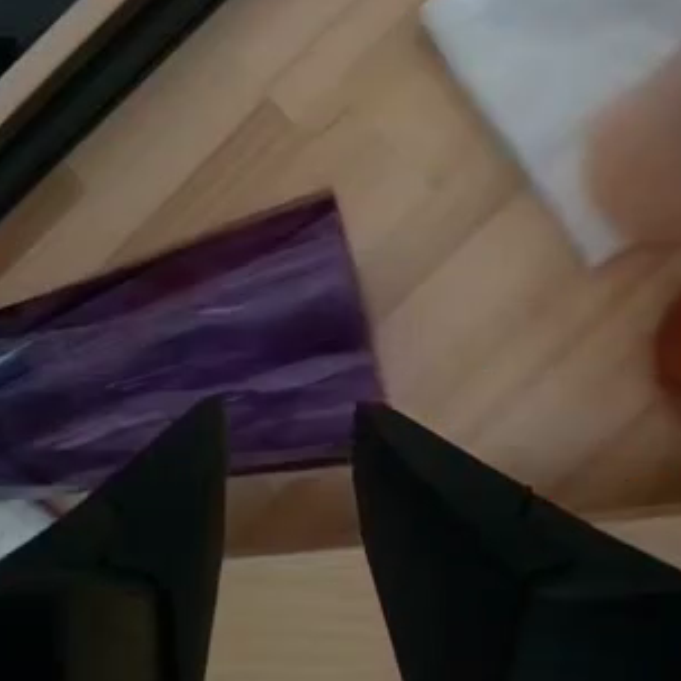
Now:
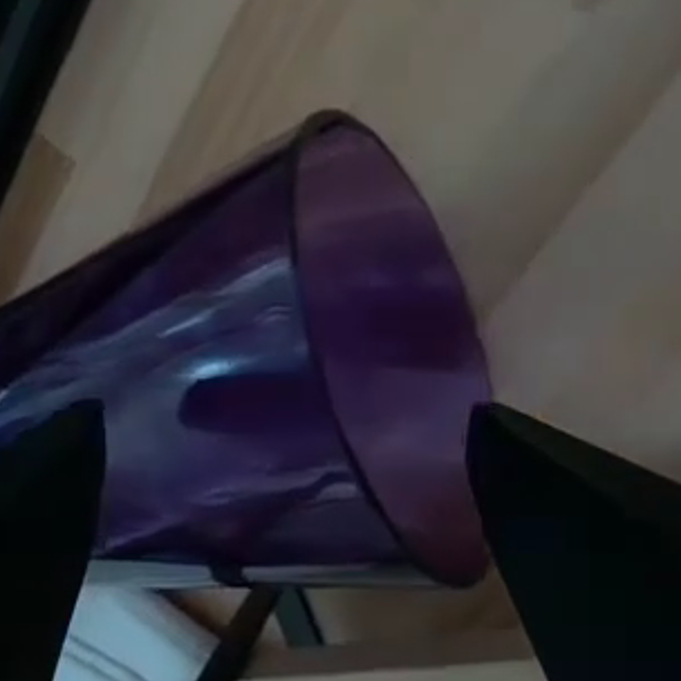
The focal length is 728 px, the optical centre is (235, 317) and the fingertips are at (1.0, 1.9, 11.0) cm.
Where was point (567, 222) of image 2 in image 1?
[403, 304]
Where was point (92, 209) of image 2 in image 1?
[91, 228]
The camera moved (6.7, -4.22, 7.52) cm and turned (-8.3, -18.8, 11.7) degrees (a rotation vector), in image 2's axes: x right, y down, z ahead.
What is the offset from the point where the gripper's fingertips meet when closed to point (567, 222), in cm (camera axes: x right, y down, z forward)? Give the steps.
Match in image 1: (403, 304)
Lens distortion: small
Without the rotation = (403, 304) rotated by (8.3, 18.8, -11.7) degrees = (671, 121)
Parallax in x = 671 − 567 = 104 px
Pixels from centre = 671 − 235 = 436 px
Depth = (focal length × move right − pixels from centre × move ahead) / parallax = (728 × 6.7 − 436 × 7.52) / 104 = (4877.6 − 3278.72) / 104 = 1598.88 / 104 = 15.4 cm
Right of the camera = (x − centre x) × depth / focal length = (567 − 235) × 15.4 / 728 = 7.0 cm
Down from the camera = (y − centre y) × depth / focal length = (222 − 317) × 15.4 / 728 = -2.0 cm
From the fingertips = (right, down, depth) − fingertips = (7.0, -2.0, 15.4) − (1.0, 1.9, 11.0) = (6.0, -3.9, 4.4) cm
Would closing now pinch that exact spot? no
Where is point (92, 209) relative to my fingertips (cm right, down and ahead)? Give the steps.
Match in image 1: (91, 228)
Lens distortion: small
Without the rotation = (91, 228) rotated by (8.3, 18.8, -11.7) degrees = (304, 127)
Parallax in x = 304 − 92 = 212 px
Pixels from centre = 304 − 235 = 69 px
Depth = (focal length × move right − pixels from centre × move ahead) / parallax = (728 × 6.7 − 69 × 7.52) / 212 = (4877.6 − 518.88) / 212 = 4358.72 / 212 = 20.6 cm
Right of the camera = (x − centre x) × depth / focal length = (92 − 235) × 20.6 / 728 = -4.0 cm
Down from the camera = (y − centre y) × depth / focal length = (209 − 317) × 20.6 / 728 = -3.1 cm
From the fingertips = (right, down, depth) − fingertips = (-4.0, -3.1, 20.6) − (1.0, 1.9, 11.0) = (-5.0, -5.0, 9.6) cm
Would closing now pinch that exact spot? no
